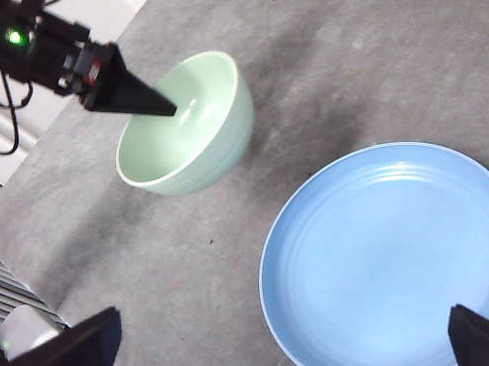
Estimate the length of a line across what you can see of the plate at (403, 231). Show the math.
Real size ≈ 19.3 cm
Edges: (294, 362), (487, 170)
Apparent size = √((487 − 294)² + (362 − 170)²) = 272 px
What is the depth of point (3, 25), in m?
0.335
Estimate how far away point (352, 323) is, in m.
0.336
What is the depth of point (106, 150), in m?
0.638
